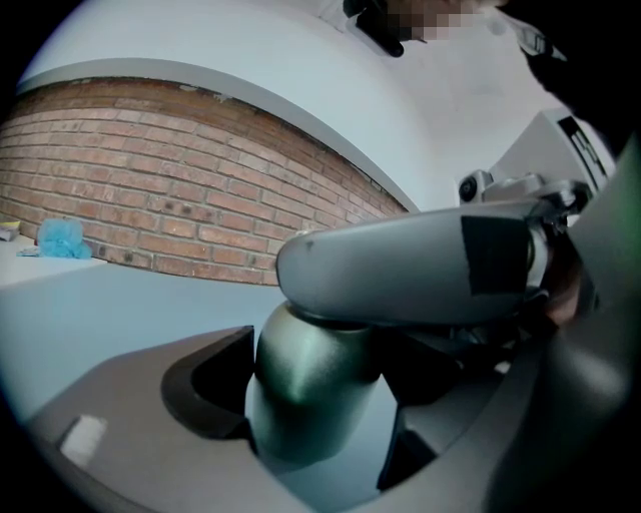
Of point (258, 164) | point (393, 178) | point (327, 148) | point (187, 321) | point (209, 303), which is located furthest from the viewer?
point (393, 178)

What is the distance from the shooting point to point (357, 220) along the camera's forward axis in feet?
2.580

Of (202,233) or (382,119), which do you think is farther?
(382,119)

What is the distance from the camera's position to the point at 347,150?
0.607 m

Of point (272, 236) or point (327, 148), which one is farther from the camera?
point (327, 148)

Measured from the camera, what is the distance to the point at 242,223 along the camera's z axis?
1.544 ft

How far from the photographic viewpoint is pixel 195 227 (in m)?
0.386

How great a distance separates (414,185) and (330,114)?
0.775 m

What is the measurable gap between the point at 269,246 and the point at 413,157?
1220mm

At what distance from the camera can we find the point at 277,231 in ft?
1.785

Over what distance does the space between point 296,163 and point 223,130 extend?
11.97 inches

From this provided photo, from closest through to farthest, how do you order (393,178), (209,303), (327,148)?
(209,303) → (327,148) → (393,178)

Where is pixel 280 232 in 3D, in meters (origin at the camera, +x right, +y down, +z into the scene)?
(-0.139, -0.085, 0.551)

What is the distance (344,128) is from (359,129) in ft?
0.367

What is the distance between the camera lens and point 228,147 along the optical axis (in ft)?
1.352

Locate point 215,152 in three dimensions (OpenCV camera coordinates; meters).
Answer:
(-0.339, -0.342, 0.390)

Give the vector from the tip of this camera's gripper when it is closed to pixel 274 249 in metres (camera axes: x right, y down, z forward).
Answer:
(-0.167, -0.075, 0.433)

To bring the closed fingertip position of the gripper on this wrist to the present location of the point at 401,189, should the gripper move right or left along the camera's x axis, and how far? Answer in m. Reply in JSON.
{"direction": "right", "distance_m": 0.492}

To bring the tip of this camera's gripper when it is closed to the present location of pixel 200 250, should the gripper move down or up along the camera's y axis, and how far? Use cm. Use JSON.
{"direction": "up", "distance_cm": 6.9}

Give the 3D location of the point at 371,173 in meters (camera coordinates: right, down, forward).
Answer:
(0.283, -0.445, 0.744)

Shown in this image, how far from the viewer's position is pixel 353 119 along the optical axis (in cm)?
55.4

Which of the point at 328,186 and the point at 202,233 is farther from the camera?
the point at 328,186

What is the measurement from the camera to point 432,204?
1.183 meters

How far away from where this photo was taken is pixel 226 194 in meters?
0.432

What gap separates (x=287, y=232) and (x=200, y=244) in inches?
11.85

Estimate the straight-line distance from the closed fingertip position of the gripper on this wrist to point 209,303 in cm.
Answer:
29.7

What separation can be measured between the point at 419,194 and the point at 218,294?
1318 millimetres
